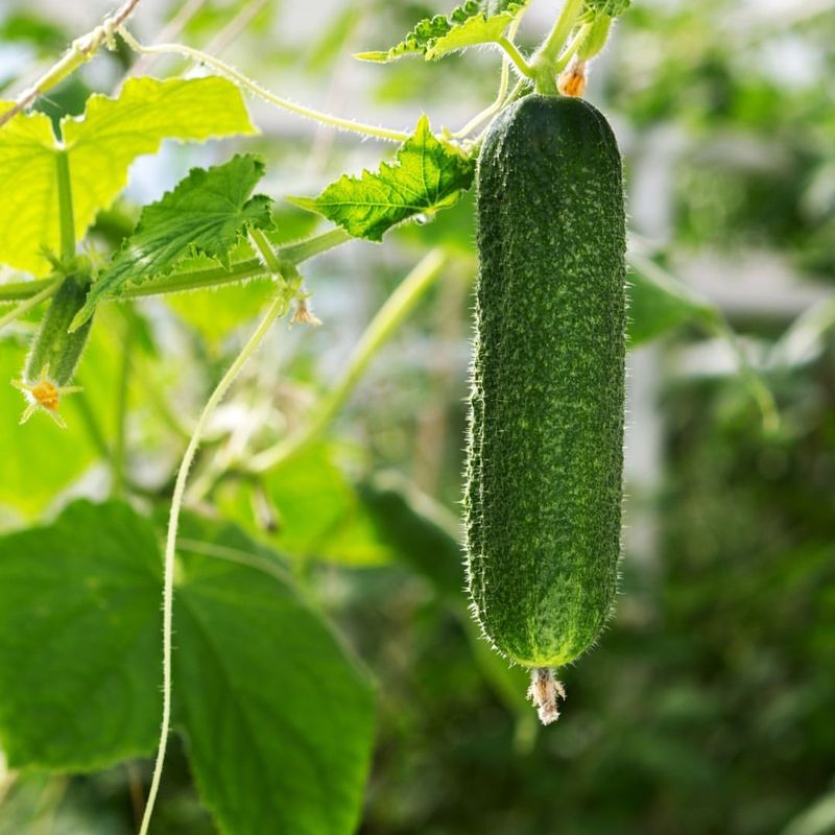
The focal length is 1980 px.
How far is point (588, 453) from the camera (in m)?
0.455
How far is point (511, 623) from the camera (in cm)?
45.8
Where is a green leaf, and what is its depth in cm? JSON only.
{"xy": [186, 228], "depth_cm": 49.3}
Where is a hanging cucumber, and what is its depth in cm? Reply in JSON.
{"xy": [548, 387], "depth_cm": 45.2}
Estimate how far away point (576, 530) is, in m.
0.455
